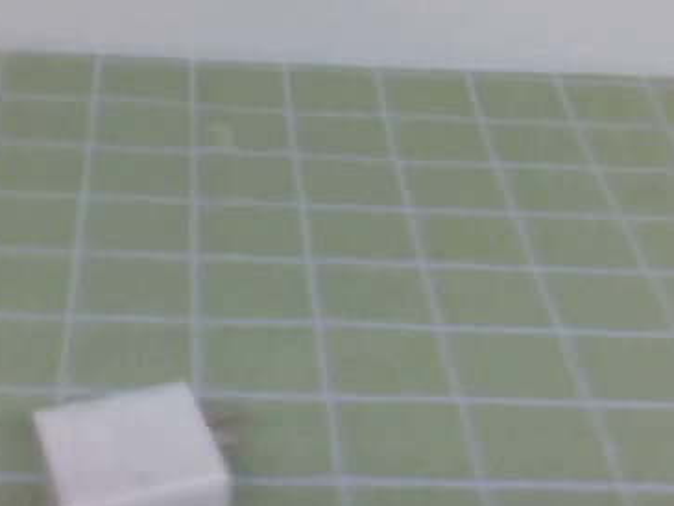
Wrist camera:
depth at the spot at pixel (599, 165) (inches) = 18.1
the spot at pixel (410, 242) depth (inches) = 16.0
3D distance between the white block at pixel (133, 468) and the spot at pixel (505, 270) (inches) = 6.6
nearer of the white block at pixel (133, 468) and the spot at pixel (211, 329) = white block at pixel (133, 468)
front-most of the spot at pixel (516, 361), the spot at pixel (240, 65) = spot at pixel (516, 361)
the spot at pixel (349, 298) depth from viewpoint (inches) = 14.9
